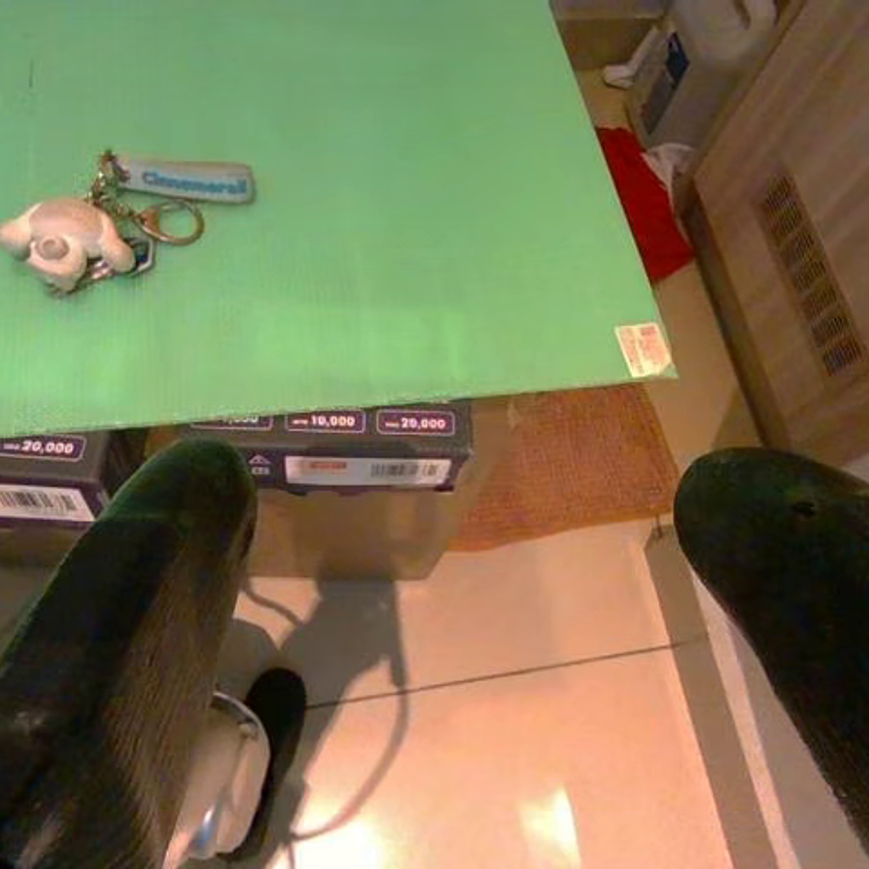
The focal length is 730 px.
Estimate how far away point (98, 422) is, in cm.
28.7
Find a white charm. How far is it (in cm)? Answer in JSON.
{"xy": [60, 234], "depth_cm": 30.0}
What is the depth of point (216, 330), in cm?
31.1
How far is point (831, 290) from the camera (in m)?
0.746
